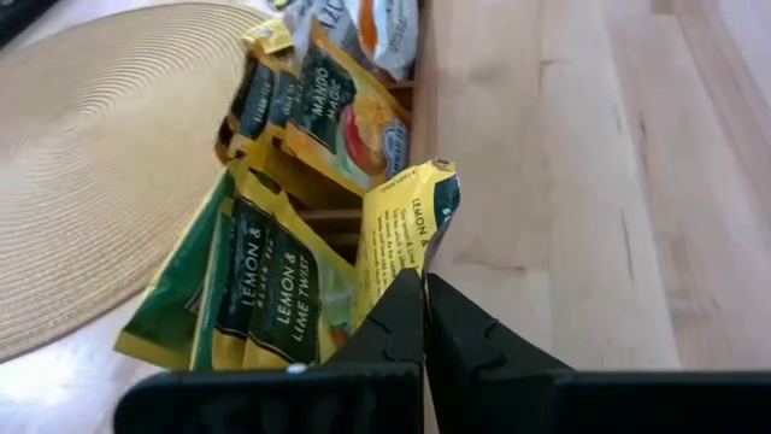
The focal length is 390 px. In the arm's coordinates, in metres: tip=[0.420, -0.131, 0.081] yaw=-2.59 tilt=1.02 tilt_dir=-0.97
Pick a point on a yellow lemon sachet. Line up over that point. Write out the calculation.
Yellow lemon sachet: pixel (408, 235)
Going straight down, the gripper lands at: (429, 367)
Gap right in the image ~ -0.004 m
Gap up in the image ~ 0.017 m
Image right, in the arm's axes = (cos(yaw), sin(yaw)) = (cos(-2.59), sin(-2.59)) = (-0.852, -0.524)
Image up, in the arm's axes = (-sin(yaw), cos(yaw)) = (0.524, -0.852)
Move = gap right * image right + gap up * image up = -0.004 * (-0.852, -0.524) + 0.017 * (0.524, -0.852) = (0.012, -0.012) m
Target = tip + move = (0.420, -0.131) + (0.012, -0.012) = (0.432, -0.143) m
Distance to move = sqrt(0.012**2 + (-0.012)**2) = 0.017 m
Already lined up (within 0.02 m)? 0.017 < 0.02, so yes
